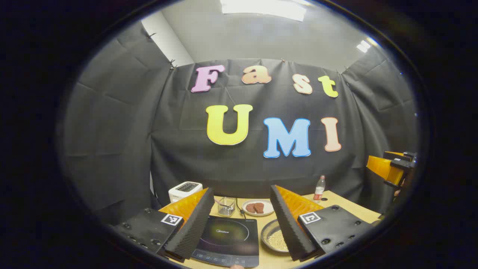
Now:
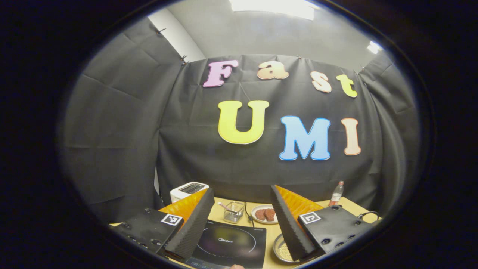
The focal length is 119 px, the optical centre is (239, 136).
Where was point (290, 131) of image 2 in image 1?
[273, 131]
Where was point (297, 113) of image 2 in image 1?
[279, 115]
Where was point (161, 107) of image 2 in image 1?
[152, 112]
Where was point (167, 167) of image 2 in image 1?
[161, 170]
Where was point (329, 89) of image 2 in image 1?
[310, 91]
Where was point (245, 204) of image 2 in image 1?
[235, 199]
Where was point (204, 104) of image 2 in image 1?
[193, 108]
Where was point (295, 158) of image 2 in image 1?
[278, 156]
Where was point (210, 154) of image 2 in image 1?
[200, 155]
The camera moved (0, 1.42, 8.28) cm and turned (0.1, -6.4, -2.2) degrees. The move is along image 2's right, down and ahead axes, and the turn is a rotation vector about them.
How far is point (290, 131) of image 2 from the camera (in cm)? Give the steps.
Same point in image 1: (273, 131)
Lens distortion: small
Without the rotation = (273, 131) rotated by (-0.1, 6.4, 2.2) degrees = (288, 133)
Shift in x = 288 - 290 = -2 px, too small to triangulate
Depth ~ 75.0 cm
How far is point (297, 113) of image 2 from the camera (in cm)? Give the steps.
Same point in image 1: (279, 115)
Lens distortion: too large to triangulate
Depth ~ 76.8 cm
